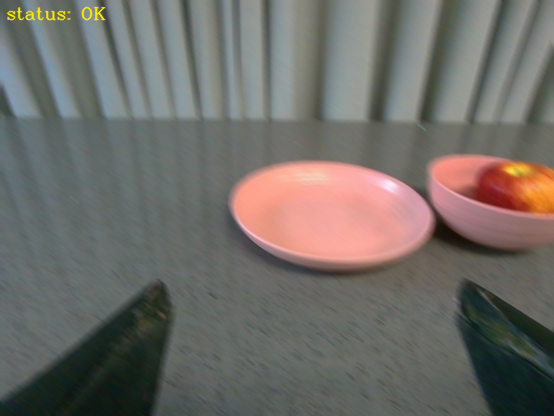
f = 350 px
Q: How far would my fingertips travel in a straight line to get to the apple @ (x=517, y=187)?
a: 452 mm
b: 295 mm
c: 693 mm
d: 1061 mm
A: b
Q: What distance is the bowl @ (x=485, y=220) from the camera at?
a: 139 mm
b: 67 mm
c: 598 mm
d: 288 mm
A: d
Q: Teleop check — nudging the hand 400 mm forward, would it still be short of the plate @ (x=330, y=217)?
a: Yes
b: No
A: b
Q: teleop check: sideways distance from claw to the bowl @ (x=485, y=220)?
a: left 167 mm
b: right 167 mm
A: b
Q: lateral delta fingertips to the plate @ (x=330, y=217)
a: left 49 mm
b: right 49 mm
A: b
